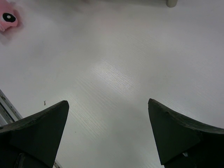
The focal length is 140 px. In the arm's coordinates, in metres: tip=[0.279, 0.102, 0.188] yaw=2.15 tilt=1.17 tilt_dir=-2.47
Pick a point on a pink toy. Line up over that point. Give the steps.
Pink toy: at (7, 19)
Where the gripper would land: (127, 114)
Gap right in the picture: about -0.334 m
Gap up in the picture: about 0.279 m
Picture right, in the arm's axes = (cos(yaw), sin(yaw)) = (cos(2.15), sin(2.15)) = (-0.547, 0.837)
Picture up, in the arm's axes = (-sin(yaw), cos(yaw)) = (-0.837, -0.547)
Move = gap right * picture right + gap up * picture up = -0.334 * (-0.547, 0.837) + 0.279 * (-0.837, -0.547) = (-0.051, -0.432) m
New position = tip + move = (0.279, 0.102) + (-0.051, -0.432) = (0.228, -0.330) m
Distance to move = sqrt((-0.051)^2 + (-0.432)^2) = 0.435 m
Lined up to begin with (within 0.02 m)? 0.435 >= 0.02, so no
